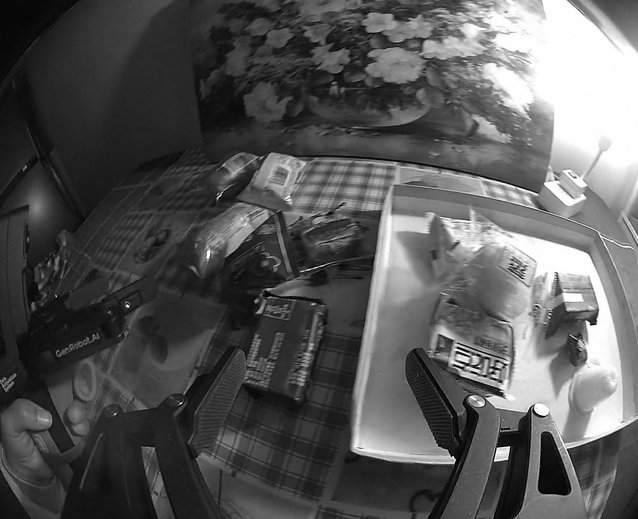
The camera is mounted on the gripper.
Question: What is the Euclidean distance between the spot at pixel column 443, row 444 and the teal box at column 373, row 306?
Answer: 10.7 cm

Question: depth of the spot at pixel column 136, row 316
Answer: 21.9 cm

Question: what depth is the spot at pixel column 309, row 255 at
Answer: 21.7 cm

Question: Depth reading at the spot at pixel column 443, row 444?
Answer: 5.8 cm

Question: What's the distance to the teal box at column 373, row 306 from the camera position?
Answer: 16.0 cm

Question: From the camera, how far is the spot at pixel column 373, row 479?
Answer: 10.6 cm

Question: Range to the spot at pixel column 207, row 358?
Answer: 17.8 cm

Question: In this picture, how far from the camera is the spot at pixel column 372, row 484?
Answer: 10.3 cm

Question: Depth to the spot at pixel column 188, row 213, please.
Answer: 32.9 cm

